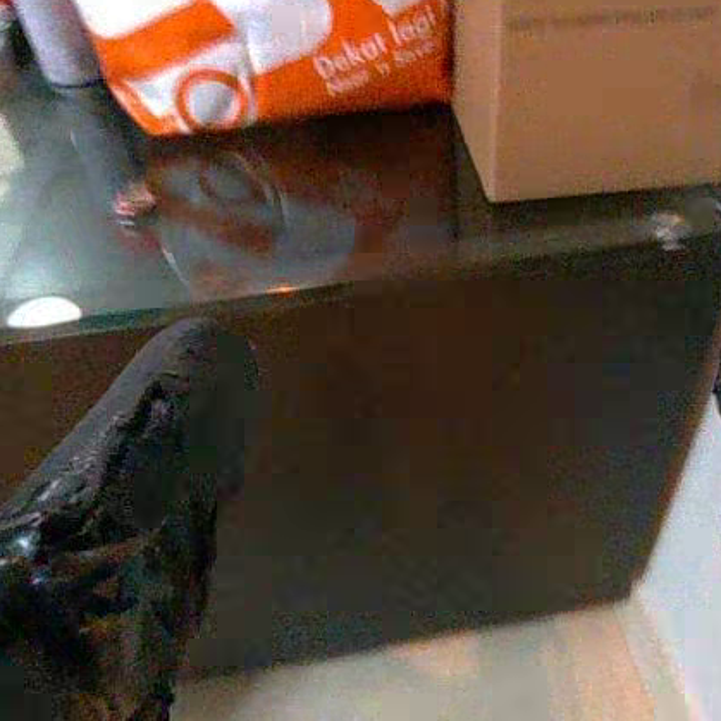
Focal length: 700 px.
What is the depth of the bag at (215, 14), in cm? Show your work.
Actual size ≈ 26.9 cm
Endpoints: (81, 14), (449, 14)
Size in the image = 449 - 81 = 368 px
Distance = focal length * actual size / size in the image = 700 * 26.9 / 368 = 51.2 cm
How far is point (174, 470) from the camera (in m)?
0.072
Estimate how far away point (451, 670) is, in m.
0.795
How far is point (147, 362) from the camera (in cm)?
8.1
